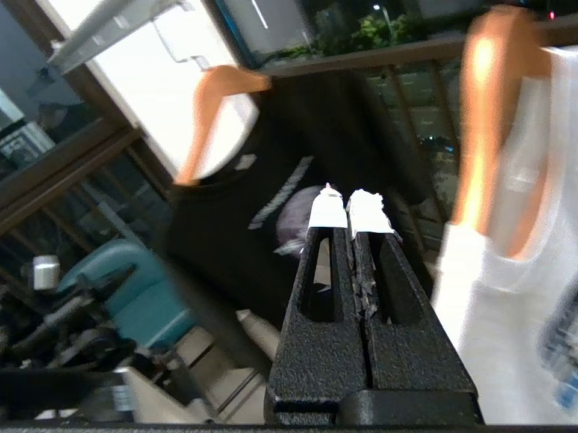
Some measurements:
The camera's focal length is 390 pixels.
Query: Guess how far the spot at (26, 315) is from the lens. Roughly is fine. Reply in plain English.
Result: The camera is 24 inches from the spot at (26, 315).
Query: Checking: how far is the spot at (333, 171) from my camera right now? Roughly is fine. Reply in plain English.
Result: Roughly 26 inches.
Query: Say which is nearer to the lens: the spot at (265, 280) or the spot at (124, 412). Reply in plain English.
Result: The spot at (124, 412) is in front.
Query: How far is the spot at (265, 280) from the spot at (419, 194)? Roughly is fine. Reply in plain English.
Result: It's about 13 inches.
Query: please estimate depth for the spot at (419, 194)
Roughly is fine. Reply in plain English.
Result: It's 28 inches away.
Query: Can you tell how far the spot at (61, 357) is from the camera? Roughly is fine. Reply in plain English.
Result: Looks like 25 inches.
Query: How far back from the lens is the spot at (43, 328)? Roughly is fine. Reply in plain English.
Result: Maybe 25 inches.
